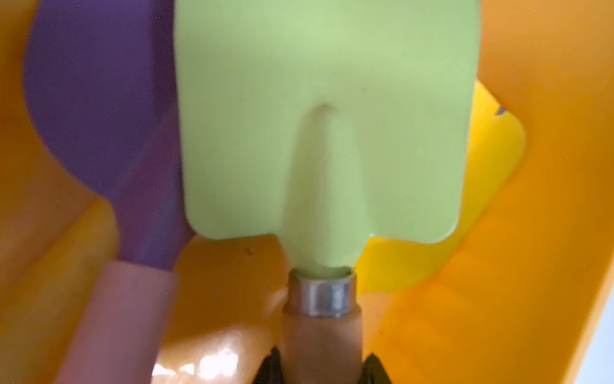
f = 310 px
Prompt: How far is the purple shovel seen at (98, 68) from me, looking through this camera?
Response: 0.084 m.

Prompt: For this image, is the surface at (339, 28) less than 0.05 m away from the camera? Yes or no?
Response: No.

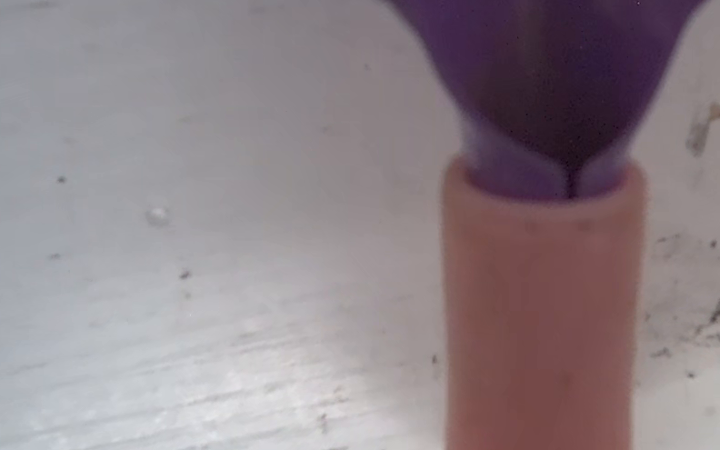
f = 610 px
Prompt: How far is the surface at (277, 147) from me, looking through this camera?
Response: 0.091 m.

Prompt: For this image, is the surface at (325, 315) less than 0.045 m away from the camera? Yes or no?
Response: No.

